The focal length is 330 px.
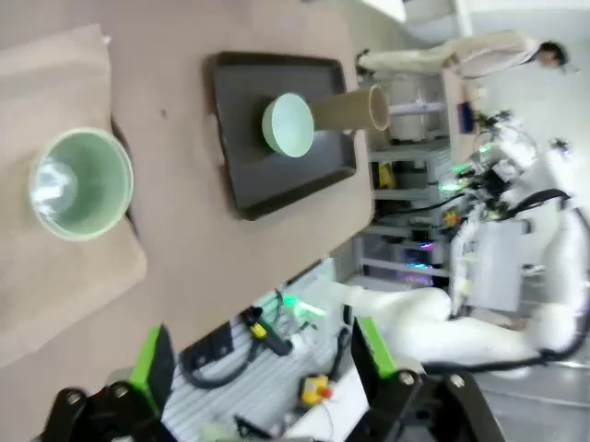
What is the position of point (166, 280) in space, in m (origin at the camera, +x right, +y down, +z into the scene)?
(-0.182, 0.079, 0.476)

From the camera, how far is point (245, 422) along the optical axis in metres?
0.671

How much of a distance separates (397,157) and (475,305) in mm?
1174

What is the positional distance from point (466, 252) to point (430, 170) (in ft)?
2.255

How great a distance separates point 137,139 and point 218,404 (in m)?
0.649

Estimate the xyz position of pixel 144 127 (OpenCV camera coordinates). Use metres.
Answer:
(-0.202, -0.141, 0.428)

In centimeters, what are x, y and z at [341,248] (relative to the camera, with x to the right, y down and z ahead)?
(40.6, 15.4, 250.3)

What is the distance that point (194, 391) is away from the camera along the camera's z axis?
27.08 inches

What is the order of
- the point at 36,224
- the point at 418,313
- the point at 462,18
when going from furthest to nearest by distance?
1. the point at 462,18
2. the point at 418,313
3. the point at 36,224

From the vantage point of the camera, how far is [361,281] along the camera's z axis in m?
2.544

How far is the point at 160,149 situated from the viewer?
0.451 m

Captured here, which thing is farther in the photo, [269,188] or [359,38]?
[359,38]

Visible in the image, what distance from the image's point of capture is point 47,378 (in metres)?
0.333

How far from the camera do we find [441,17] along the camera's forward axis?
2899mm

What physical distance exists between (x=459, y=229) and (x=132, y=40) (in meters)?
2.277

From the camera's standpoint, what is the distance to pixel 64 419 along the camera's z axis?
7.3 cm

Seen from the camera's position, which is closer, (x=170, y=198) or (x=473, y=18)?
(x=170, y=198)

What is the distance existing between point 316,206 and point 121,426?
0.679 meters

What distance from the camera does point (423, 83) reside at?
12.198ft

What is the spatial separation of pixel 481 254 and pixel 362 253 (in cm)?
97.3

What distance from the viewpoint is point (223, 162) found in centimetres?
53.9

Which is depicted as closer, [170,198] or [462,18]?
[170,198]

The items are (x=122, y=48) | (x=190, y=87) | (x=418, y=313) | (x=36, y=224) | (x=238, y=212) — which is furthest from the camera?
(x=418, y=313)
